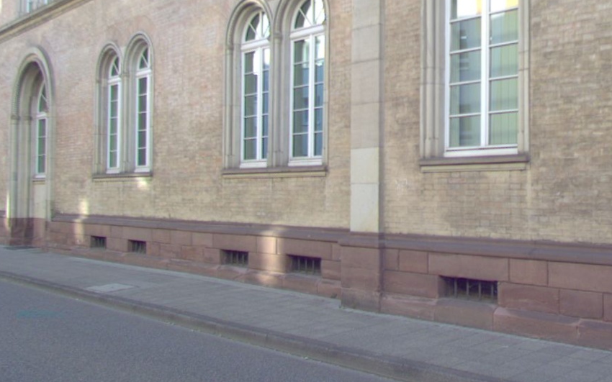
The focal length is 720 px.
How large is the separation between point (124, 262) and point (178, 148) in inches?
110

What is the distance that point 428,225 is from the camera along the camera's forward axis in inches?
323

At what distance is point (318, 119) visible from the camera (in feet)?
36.1

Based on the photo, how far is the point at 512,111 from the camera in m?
7.62

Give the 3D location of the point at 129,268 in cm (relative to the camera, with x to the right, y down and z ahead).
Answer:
(-332, 145, 1464)

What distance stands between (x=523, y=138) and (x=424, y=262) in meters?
1.79

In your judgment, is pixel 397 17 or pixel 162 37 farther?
pixel 162 37

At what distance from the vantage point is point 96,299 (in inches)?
442

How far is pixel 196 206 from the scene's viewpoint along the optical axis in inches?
513

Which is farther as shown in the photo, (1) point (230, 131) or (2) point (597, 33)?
(1) point (230, 131)

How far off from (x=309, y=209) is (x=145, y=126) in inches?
232

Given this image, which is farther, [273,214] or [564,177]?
[273,214]

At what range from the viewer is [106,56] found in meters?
16.4

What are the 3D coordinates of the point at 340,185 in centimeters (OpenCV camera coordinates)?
(50, -8, 995)

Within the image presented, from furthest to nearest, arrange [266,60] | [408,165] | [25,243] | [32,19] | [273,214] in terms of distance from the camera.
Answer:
[25,243] → [32,19] → [266,60] → [273,214] → [408,165]

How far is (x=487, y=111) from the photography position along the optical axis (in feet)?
25.6

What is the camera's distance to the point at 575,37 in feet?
21.8

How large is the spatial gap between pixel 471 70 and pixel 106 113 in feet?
33.5

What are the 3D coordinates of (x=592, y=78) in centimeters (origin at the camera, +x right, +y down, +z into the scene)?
(275, -104, 654)

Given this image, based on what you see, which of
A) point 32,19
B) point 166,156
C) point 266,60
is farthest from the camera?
point 32,19

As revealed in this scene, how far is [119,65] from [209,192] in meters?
4.40

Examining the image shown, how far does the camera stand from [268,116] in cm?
1133

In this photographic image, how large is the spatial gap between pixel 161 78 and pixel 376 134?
21.8 feet
